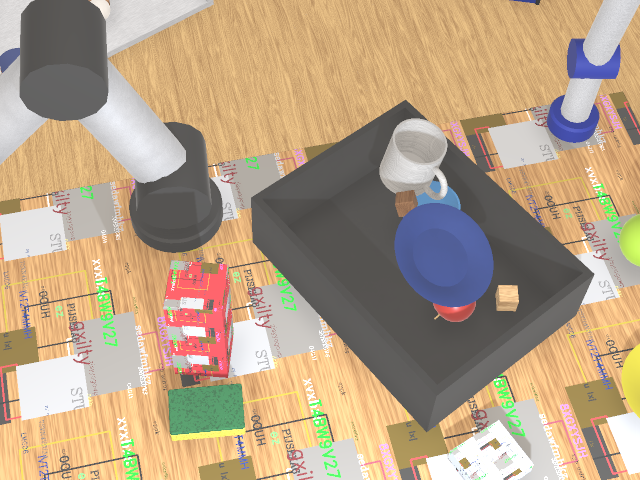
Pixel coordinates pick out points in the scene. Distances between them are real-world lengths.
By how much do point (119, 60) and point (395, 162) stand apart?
53.08 inches

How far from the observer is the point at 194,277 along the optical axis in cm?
146.3

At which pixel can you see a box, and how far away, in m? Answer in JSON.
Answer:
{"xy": [199, 318], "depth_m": 1.457}

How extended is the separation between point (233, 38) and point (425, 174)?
1.326 m

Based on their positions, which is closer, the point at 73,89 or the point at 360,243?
the point at 73,89

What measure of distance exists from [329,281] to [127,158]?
0.326 metres

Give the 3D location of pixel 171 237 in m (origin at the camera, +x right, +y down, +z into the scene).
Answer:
(-0.223, -0.004, 1.686)

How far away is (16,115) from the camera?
1.455 metres

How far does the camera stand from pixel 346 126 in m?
2.689

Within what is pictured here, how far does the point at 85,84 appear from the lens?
138.2cm

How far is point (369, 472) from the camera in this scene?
5.022 ft

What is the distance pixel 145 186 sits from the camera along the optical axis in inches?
63.09

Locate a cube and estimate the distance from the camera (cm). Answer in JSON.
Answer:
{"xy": [507, 298], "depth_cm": 164.9}

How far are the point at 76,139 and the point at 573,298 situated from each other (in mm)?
1445

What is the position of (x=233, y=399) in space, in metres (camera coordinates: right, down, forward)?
(-0.120, 0.221, 1.554)

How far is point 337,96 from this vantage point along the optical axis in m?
2.739

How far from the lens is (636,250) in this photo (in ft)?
5.490

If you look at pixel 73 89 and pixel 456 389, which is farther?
pixel 456 389

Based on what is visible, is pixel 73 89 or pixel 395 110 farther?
pixel 395 110
